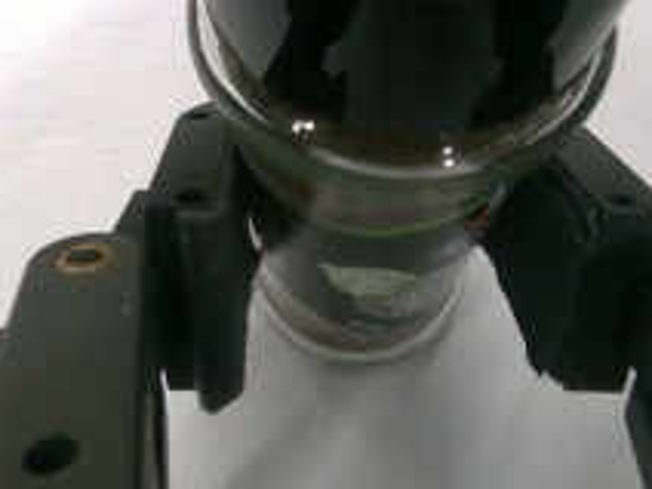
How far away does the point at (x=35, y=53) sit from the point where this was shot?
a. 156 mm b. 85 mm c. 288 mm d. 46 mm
a
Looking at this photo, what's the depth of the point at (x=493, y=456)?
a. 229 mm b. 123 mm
b
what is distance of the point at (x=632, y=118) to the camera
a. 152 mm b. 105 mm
a
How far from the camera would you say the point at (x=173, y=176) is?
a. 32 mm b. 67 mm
b
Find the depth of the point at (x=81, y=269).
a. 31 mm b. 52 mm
b
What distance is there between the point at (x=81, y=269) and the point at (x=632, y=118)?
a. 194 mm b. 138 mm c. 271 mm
b
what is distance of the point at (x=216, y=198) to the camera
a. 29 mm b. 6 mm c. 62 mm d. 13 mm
c
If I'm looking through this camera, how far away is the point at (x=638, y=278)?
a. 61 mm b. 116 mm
a
